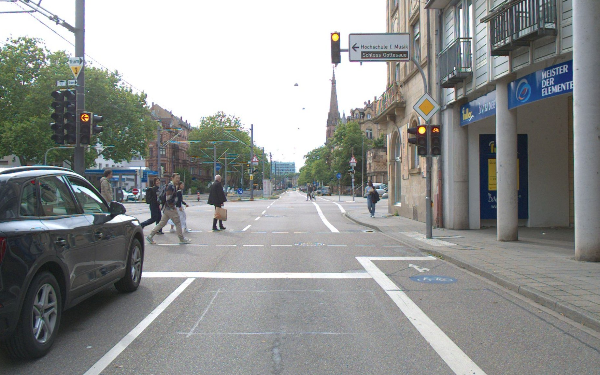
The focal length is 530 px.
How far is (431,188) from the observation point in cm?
1842

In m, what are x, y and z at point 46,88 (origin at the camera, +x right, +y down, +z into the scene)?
(-35.41, -13.14, 73.60)

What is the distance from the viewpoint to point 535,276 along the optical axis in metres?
8.02

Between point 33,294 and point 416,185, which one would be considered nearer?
point 33,294

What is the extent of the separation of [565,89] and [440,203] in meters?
7.17

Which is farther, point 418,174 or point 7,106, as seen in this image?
point 7,106

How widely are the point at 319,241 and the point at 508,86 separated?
616 cm

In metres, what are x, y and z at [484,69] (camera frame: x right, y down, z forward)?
(4.96, -3.01, 14.08)

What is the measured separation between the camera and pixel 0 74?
245 ft

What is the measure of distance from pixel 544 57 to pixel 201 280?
27.7 ft

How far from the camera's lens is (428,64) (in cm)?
1830

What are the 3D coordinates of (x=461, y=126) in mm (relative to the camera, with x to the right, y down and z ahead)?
(5223, -1867, 16967)

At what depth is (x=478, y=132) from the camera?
56.2 feet

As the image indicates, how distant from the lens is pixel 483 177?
17208mm

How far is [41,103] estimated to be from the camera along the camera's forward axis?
71.7m

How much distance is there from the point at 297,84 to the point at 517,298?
36242 mm

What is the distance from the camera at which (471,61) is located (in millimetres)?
14740

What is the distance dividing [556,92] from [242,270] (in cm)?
756

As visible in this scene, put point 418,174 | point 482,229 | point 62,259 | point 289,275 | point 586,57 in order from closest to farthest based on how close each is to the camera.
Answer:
point 62,259, point 289,275, point 586,57, point 482,229, point 418,174

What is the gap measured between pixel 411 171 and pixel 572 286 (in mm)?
14329

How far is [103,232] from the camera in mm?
6124

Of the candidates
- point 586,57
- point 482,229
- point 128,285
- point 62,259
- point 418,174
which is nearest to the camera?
point 62,259

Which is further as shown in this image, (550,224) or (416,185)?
(416,185)
